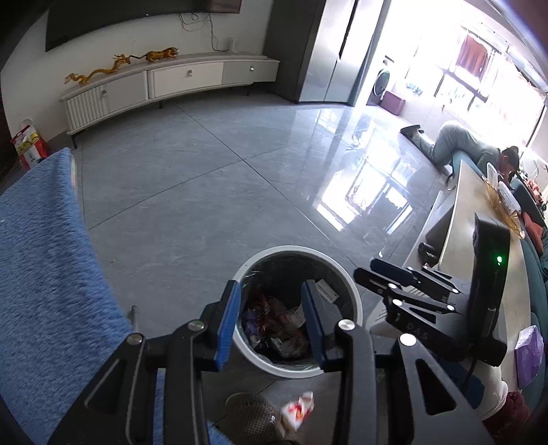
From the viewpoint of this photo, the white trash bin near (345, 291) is 38.3 centimeters away.
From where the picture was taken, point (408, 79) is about 218.6 centimeters away.
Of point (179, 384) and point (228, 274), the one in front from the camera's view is point (179, 384).
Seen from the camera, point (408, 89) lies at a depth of 230.2 centimeters.
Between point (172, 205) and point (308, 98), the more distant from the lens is point (308, 98).
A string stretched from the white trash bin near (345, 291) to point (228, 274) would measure 36.5 centimeters.
